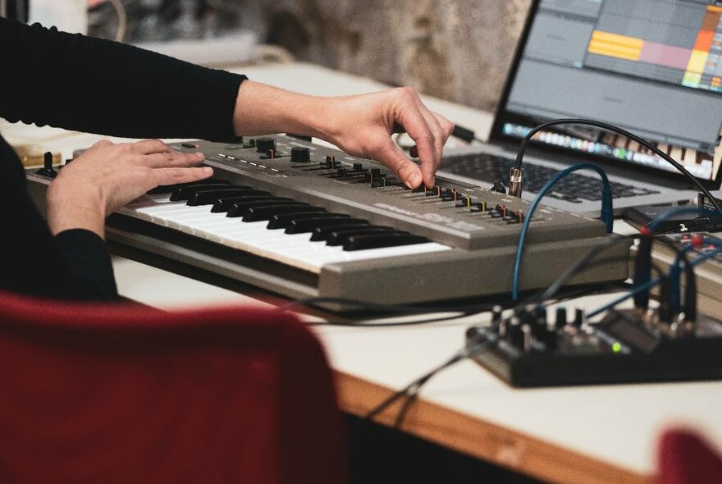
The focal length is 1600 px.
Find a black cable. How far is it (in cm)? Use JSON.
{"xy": [405, 310], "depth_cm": 122.7}
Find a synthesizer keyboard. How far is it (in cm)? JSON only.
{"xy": [351, 229], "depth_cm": 130.1}
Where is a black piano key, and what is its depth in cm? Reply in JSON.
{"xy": [381, 240], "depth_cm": 128.3}
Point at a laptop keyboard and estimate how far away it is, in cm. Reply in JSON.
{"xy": [536, 177], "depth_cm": 176.7}
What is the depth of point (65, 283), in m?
1.171
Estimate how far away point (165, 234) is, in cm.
137.3
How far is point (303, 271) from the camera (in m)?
1.245
